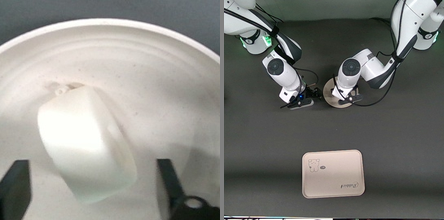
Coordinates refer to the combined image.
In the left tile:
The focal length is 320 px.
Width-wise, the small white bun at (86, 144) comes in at 4.1 cm.
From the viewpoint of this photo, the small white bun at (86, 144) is 16.5 cm away.
